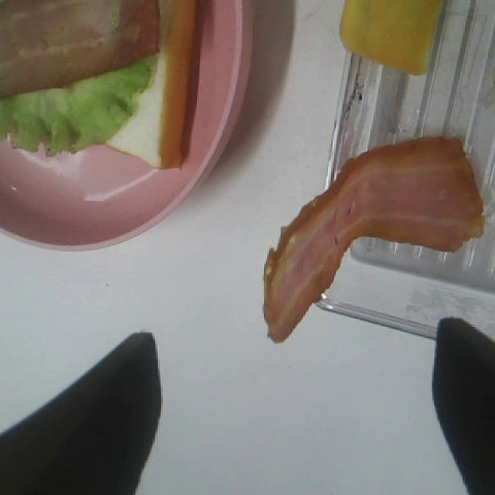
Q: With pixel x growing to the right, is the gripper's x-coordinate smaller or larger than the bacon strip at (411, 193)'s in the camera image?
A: smaller
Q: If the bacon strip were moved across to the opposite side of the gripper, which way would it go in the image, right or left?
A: left
